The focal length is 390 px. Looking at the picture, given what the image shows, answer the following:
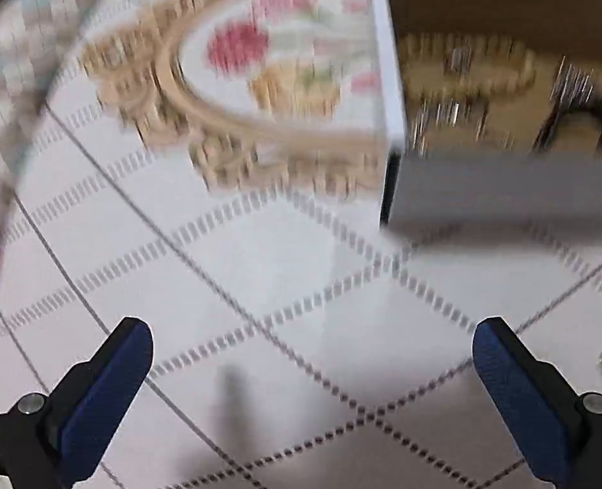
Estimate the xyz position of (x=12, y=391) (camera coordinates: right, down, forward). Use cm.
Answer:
(-17.3, 9.3, 17.7)

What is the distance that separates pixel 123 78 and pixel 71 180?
8.0cm

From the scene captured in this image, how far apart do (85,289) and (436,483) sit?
0.199 meters

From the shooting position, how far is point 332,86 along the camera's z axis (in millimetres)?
207

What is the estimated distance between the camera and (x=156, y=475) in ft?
0.518

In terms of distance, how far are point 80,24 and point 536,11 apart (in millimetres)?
392

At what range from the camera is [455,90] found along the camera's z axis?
0.189 metres

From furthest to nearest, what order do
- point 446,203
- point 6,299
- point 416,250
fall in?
point 6,299
point 416,250
point 446,203

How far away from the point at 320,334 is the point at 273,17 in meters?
0.203

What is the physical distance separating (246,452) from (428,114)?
19.0 centimetres

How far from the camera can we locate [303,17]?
0.746 feet

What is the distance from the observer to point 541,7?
16.1cm

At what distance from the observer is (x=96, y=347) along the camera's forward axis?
0.180 meters

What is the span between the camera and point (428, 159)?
0.117 metres

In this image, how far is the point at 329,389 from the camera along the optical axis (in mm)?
162

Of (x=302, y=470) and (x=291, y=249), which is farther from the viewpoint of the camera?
(x=291, y=249)

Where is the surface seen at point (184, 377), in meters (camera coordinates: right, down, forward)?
(-0.055, 0.063, 0.171)

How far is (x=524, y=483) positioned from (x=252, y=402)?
0.134m

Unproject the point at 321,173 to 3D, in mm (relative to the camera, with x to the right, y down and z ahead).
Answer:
(10, -35, 192)

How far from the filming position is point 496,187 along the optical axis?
132mm

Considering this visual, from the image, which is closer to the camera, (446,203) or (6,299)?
(446,203)

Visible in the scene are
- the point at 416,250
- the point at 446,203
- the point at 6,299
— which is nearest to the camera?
the point at 446,203

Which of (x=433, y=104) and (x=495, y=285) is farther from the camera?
(x=433, y=104)
